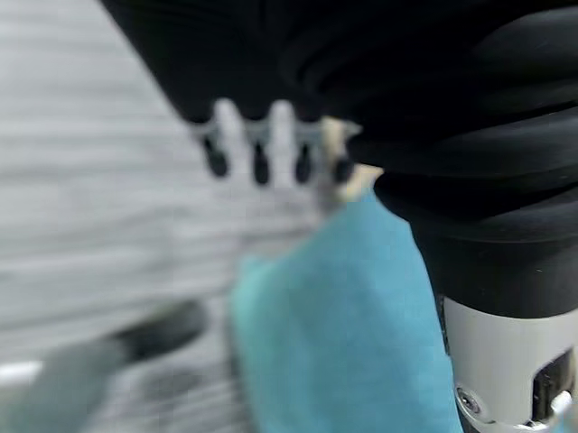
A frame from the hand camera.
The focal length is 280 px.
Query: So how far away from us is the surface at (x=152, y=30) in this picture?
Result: Approximately 67 millimetres.
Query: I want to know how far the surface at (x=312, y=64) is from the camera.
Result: The camera is 69 millimetres from the surface at (x=312, y=64).
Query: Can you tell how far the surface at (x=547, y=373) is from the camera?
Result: About 97 millimetres from the camera.
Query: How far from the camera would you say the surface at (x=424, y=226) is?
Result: I'd say 83 millimetres.
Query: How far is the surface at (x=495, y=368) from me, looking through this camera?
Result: Estimated at 103 millimetres.
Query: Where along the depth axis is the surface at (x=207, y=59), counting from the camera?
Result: Maybe 77 millimetres.
